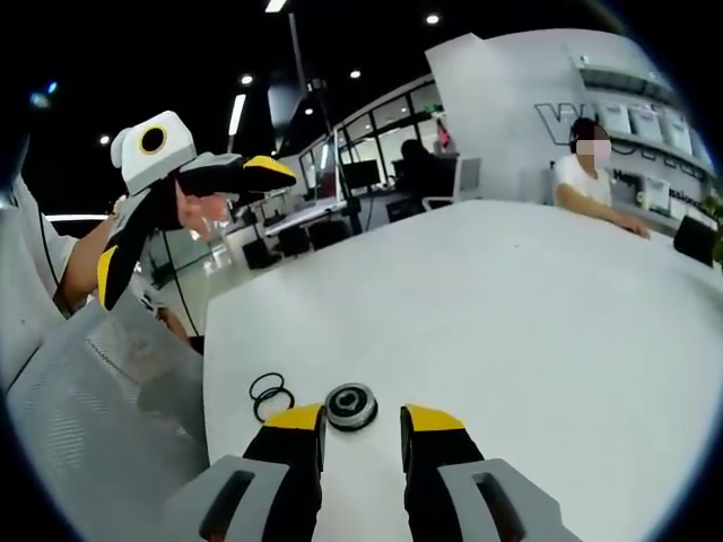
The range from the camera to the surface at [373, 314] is 31.8 cm.
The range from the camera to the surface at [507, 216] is 64.4 cm.
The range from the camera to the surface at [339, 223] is 245.8 cm.
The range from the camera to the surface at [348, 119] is 337.8 cm.
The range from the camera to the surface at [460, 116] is 178.7 cm.
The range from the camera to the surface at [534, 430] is 11.9 cm.
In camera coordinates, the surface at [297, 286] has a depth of 47.5 cm.
